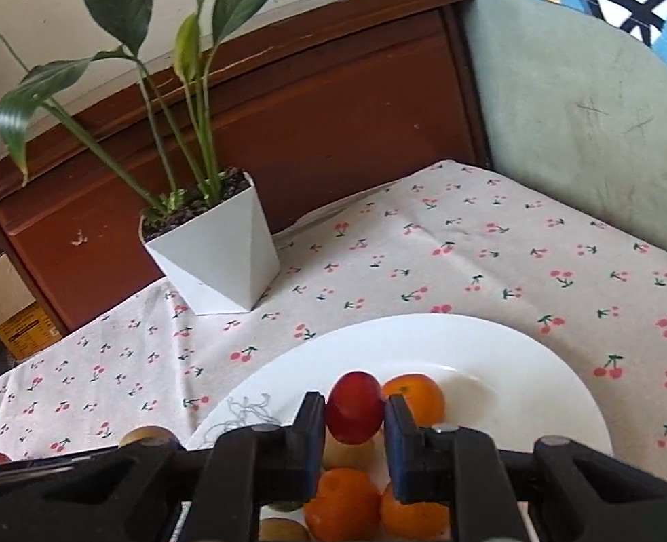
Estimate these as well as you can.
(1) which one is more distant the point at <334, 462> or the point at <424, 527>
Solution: the point at <334, 462>
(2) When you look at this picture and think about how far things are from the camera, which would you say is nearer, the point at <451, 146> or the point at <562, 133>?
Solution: the point at <562, 133>
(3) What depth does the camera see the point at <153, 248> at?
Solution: around 33.0cm
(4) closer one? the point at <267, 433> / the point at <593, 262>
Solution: the point at <267, 433>
